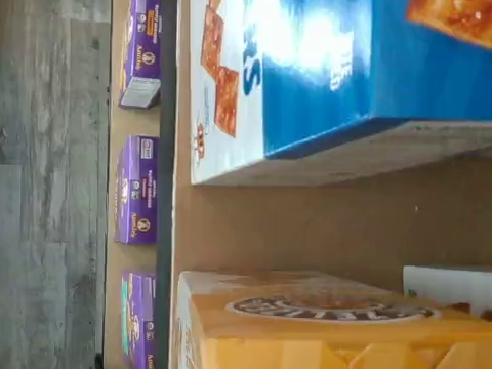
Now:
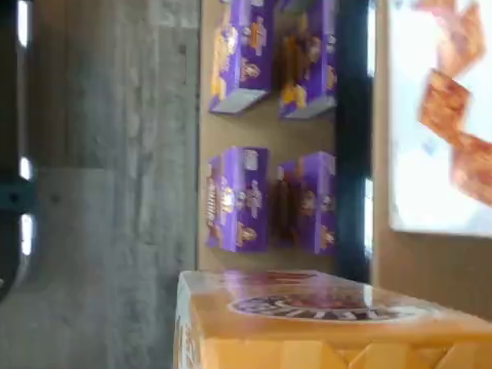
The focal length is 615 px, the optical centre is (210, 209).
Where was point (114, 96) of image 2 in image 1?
[23, 90]
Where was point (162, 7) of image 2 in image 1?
[75, 1]
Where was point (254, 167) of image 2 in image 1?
[149, 156]
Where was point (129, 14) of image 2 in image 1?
[40, 8]
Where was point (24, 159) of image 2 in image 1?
out of view
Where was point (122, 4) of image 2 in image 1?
out of view
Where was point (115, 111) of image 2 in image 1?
[23, 105]
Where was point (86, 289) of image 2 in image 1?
out of view
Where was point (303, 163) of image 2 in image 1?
hidden
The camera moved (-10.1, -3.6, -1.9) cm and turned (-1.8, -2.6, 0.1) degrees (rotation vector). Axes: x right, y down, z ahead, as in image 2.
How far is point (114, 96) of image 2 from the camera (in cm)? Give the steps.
Match in image 1: (23, 90)
Lens distortion: small
Corrected for the turn = (23, 90) rotated by (1.8, 2.6, -0.1) degrees = (52, 72)
Disparity in x = 52 - 114 = -62 px
Pixels from centre = 52 - 210 = -158 px
Depth = (focal length * move right - pixels from centre * move ahead) / disparity = (615 * (-10.1) - (-158) * (-1.9)) / (-62) = (-6211.5 - 300.2) / (-62) = -6511.7 / (-62) = 105.0 cm
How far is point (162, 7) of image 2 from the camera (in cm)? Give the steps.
Match in image 1: (75, 1)
Lens distortion: small
Corrected for the turn = (75, 1) rotated by (1.8, 2.6, -0.1) degrees = (102, -19)
Disparity in x = 102 - 162 = -60 px
Pixels from centre = 102 - 210 = -108 px
Depth = (focal length * move right - pixels from centre * move ahead) / disparity = (615 * (-10.1) - (-108) * (-1.9)) / (-60) = (-6211.5 - 205.2) / (-60) = -6416.7 / (-60) = 106.9 cm
